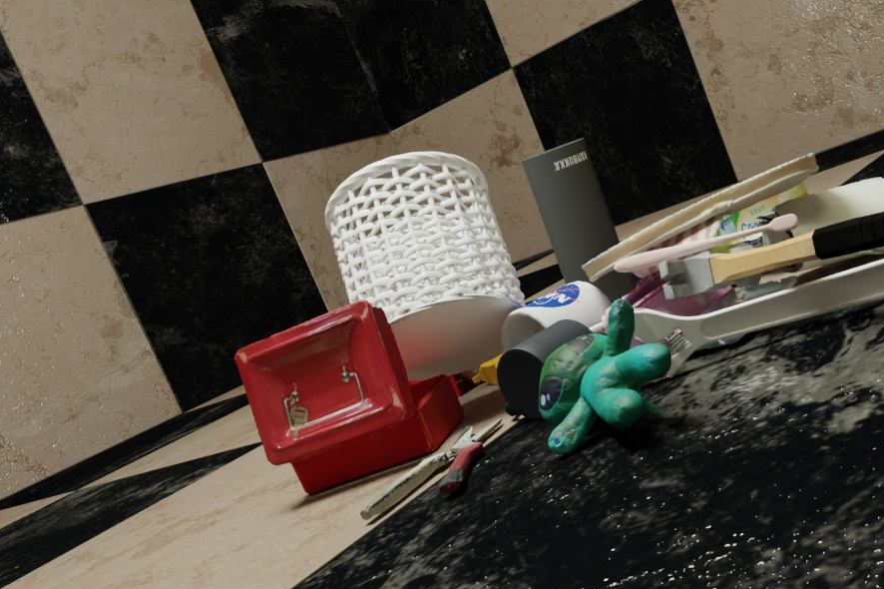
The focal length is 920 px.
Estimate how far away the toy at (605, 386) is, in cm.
72.5
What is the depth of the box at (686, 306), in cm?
92.7
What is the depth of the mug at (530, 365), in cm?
87.1
